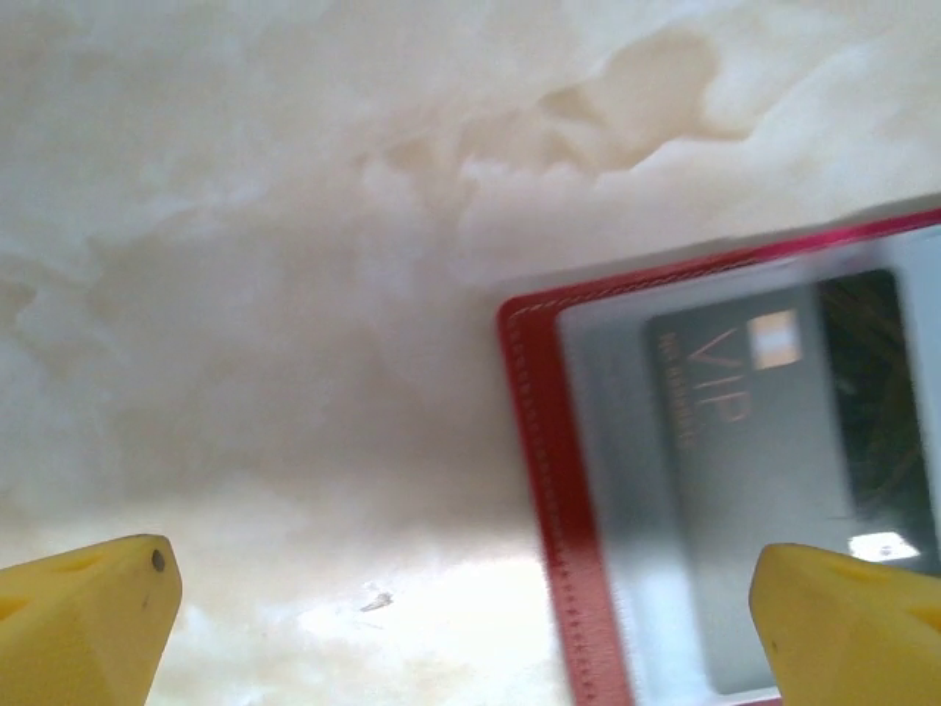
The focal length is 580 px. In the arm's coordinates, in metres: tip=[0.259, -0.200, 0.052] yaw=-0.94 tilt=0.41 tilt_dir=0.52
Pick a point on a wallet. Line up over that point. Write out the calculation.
Wallet: pixel (532, 471)
Going straight down, the gripper lands at: (457, 498)
Offset right in the image ≈ 0.018 m
Offset up in the image ≈ 0.007 m
Image right, in the arm's axes = (cos(yaw), sin(yaw)) = (cos(-0.94), sin(-0.94)) = (0.590, -0.808)
Image up, in the arm's axes = (-sin(yaw), cos(yaw)) = (0.808, 0.590)
Move = offset right × image right + offset up × image up = 0.018 × (0.590, -0.808) + 0.007 × (0.808, 0.590) = (0.016, -0.010) m
New position = tip + move = (0.259, -0.200) + (0.016, -0.010) = (0.275, -0.210) m
Length of the move = √(0.016² + (-0.010)²) = 0.019 m
Already lined up (within 0.02 m)? 0.019 < 0.02, so yes
